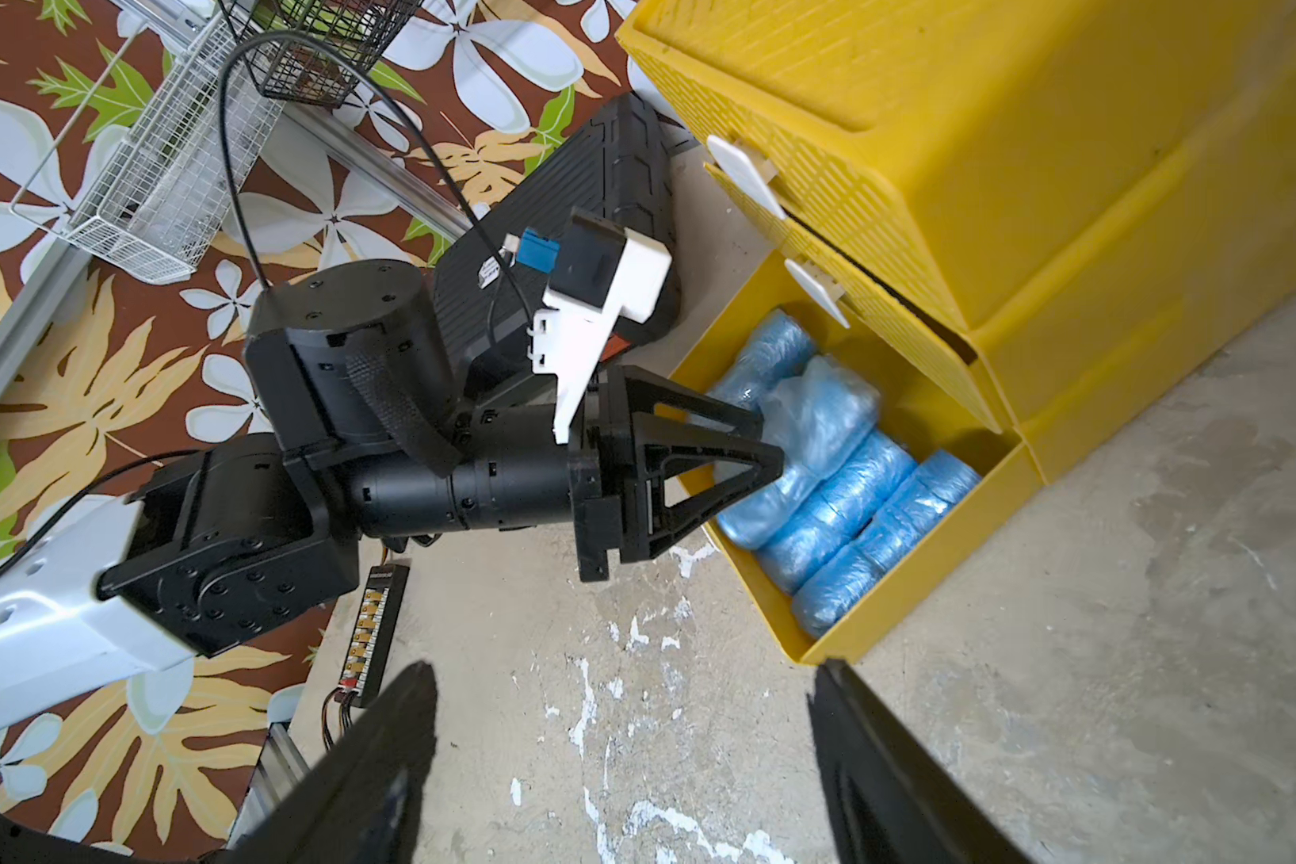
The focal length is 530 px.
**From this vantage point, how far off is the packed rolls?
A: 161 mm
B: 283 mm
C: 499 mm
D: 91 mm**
B

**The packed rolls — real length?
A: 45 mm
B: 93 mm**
B

